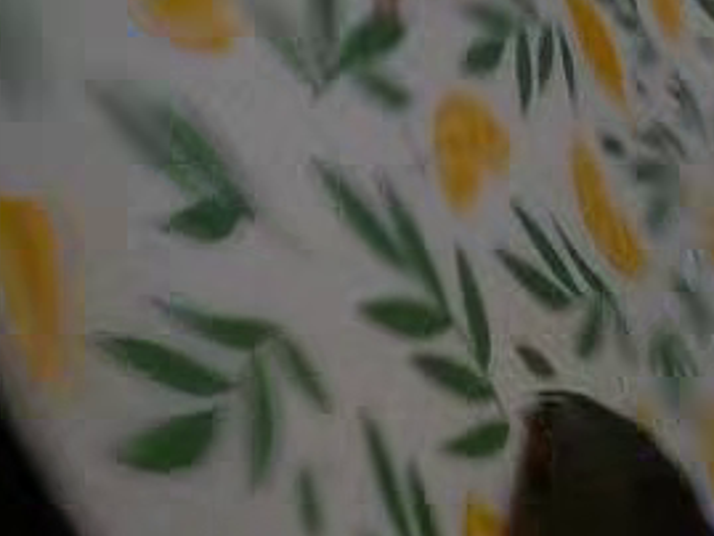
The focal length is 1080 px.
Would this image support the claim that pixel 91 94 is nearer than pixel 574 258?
Yes

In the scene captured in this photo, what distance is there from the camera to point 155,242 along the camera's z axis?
3.62 inches

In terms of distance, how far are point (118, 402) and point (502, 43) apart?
0.299 ft

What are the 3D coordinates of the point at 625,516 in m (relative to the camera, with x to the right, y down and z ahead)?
(0.023, 0.021, 0.093)

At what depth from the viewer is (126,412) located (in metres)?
0.083

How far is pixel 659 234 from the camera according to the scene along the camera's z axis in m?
0.177

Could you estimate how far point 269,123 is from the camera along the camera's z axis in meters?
0.109

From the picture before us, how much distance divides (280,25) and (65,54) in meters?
0.030

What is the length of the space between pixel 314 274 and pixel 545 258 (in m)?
0.048

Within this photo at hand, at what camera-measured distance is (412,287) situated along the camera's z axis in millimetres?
117

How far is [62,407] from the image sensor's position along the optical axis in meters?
0.079

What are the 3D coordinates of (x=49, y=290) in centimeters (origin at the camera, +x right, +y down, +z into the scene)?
(-2.4, 0.2, 8.2)

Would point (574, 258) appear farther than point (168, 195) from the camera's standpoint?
Yes

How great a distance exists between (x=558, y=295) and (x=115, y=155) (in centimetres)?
7.2

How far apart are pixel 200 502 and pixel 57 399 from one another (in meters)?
0.015

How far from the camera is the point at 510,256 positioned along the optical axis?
0.137 metres

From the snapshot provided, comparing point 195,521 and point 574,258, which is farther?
point 574,258

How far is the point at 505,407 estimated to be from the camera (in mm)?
120

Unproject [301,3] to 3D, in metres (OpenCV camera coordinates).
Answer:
(-0.006, -0.029, 0.119)

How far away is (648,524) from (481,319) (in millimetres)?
39

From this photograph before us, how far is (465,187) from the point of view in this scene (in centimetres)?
13.4
